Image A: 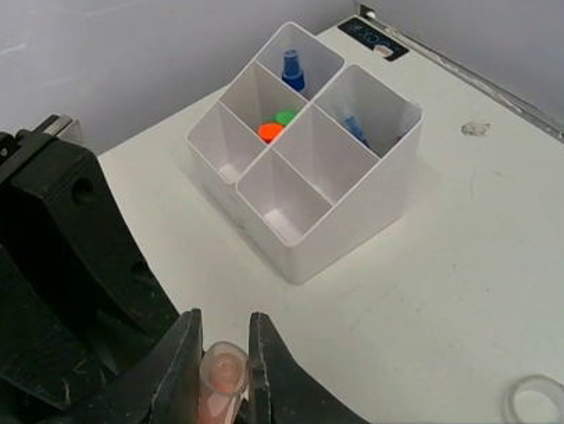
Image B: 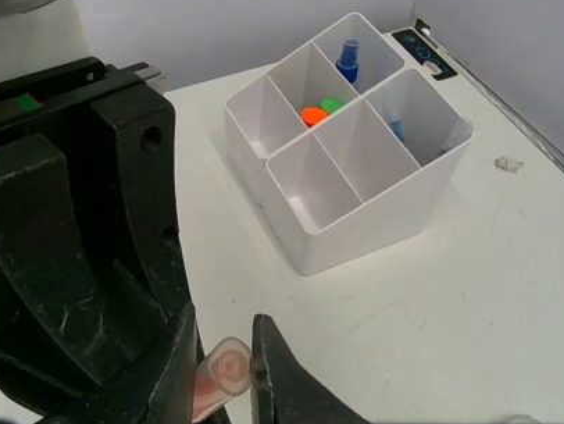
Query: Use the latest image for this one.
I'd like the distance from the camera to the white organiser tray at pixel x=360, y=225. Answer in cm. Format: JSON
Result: {"estimate_cm": 45.5}
